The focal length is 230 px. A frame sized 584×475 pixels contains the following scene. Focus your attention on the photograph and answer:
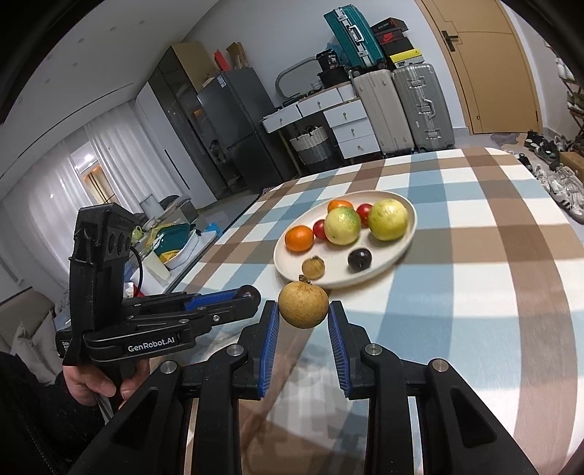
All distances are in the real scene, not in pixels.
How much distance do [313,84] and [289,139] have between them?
2.052ft

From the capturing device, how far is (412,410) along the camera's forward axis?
0.107 meters

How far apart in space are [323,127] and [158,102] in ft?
8.086

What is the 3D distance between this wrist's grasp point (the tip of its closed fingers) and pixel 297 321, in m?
0.011

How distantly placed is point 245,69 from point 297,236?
254.9 centimetres

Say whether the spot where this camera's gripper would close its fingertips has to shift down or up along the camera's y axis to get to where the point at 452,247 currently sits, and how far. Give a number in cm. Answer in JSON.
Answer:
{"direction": "up", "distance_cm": 4.3}

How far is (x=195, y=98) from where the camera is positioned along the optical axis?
2004 millimetres

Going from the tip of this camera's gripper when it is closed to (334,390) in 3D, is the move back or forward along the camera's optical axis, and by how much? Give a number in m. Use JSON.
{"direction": "forward", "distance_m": 0.027}

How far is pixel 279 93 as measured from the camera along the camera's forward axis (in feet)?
6.593

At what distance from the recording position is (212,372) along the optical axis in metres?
0.066

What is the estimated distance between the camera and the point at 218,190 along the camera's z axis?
118.33 inches

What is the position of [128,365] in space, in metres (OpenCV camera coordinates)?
(-0.142, 0.091, 0.124)

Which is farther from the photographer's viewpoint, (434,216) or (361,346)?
(434,216)

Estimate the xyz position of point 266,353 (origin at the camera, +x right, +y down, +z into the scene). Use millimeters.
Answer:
(-14, 40, 82)

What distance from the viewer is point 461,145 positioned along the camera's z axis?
137.5 centimetres

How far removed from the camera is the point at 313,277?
0.262 meters

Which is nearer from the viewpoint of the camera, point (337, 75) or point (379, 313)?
point (379, 313)

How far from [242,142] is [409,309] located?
241.9cm

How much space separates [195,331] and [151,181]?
3.801 meters

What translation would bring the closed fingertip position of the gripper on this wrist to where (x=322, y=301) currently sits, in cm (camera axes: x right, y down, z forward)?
(1.0, -1.0, -0.8)

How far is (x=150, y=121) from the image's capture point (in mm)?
2443

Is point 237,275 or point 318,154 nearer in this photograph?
point 237,275

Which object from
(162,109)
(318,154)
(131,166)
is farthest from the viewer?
(131,166)

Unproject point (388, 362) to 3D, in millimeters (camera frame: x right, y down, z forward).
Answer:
(31, 39, 69)

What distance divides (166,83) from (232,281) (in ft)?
10.571

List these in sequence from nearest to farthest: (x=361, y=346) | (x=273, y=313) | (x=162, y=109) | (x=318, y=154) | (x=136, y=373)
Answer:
1. (x=361, y=346)
2. (x=273, y=313)
3. (x=136, y=373)
4. (x=318, y=154)
5. (x=162, y=109)

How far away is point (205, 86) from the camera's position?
180.1 centimetres
